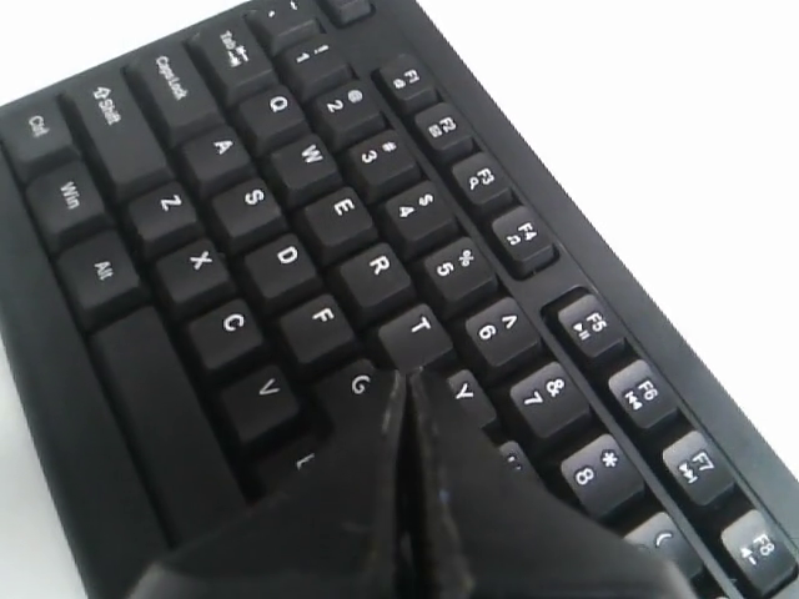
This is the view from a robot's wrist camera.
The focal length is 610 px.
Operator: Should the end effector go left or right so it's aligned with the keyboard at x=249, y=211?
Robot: Confirmed: left.
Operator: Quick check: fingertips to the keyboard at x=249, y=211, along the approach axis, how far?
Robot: 5.5 cm more.
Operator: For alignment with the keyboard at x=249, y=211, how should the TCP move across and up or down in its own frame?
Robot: Shift 4.0 cm left and 3.3 cm up.
